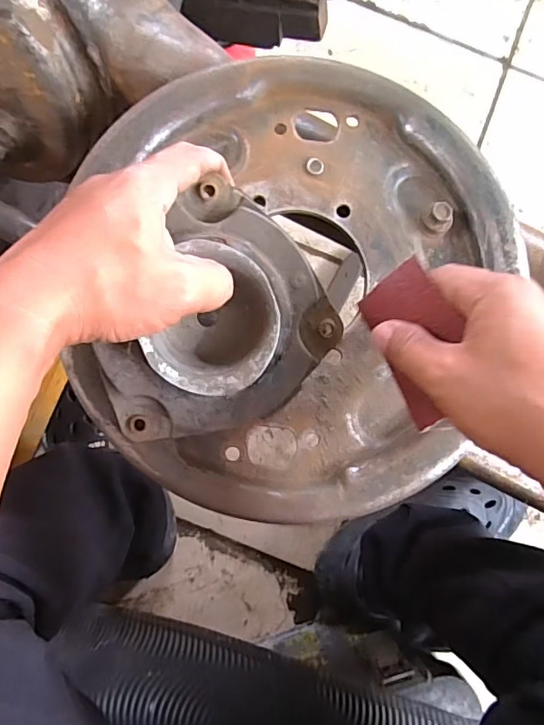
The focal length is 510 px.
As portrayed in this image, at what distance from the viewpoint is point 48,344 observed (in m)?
0.21

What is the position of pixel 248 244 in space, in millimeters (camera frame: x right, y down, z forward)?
(-13, -63, 273)

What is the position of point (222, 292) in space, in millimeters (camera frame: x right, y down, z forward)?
(-24, -35, 253)

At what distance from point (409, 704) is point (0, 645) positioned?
33.5cm

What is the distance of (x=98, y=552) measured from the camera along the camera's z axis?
434mm

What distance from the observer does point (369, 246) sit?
1.111 ft

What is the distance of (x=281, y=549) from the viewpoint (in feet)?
2.11

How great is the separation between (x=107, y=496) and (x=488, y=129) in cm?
71.5

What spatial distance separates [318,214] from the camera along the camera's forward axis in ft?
1.11

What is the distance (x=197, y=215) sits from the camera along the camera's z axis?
28.7cm

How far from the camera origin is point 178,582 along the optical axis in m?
0.63

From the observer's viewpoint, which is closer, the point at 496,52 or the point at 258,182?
the point at 258,182

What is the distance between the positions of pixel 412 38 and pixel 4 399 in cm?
80.5

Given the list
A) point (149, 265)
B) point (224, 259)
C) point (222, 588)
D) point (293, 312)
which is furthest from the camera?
point (222, 588)

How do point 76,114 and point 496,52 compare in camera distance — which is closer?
point 76,114

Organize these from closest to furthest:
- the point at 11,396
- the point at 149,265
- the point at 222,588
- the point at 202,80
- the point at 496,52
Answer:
the point at 11,396 → the point at 149,265 → the point at 202,80 → the point at 222,588 → the point at 496,52

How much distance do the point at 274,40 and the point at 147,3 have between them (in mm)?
234

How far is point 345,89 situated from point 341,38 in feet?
1.61

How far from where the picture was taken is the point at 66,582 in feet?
1.15

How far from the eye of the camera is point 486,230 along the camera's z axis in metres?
0.33

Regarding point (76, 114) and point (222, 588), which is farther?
point (222, 588)

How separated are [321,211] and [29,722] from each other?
1.056 feet

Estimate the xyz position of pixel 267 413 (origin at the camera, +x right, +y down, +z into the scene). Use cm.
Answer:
(-0.3, 3.0, 30.2)
